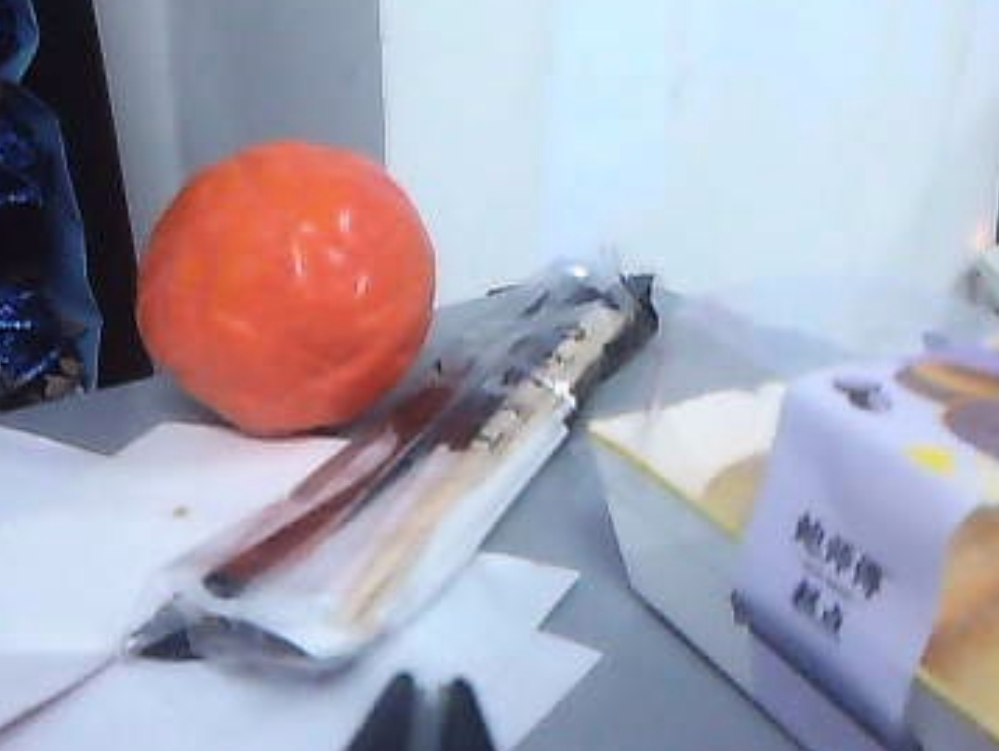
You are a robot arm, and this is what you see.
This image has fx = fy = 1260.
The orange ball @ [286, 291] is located 9 in from the end effector's fingertips.
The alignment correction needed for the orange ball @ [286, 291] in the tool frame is 2 in left and 4 in down.
